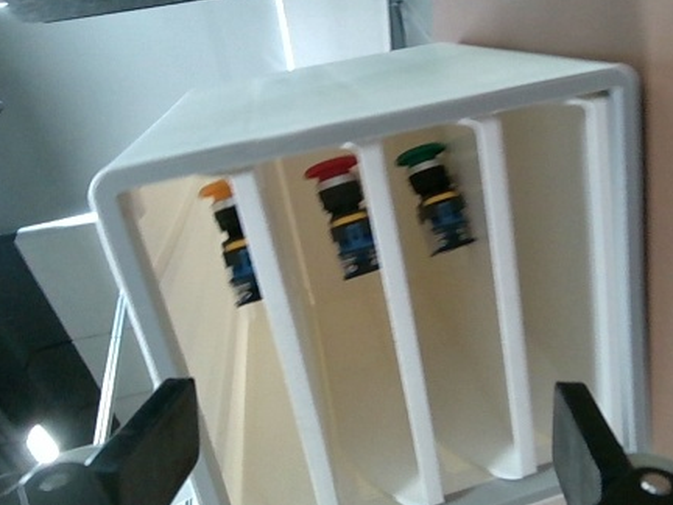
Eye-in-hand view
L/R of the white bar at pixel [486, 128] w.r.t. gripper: right
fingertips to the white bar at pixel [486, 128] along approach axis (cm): 17.2
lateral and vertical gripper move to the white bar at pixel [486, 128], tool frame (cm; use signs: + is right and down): [5.0, -7.9]
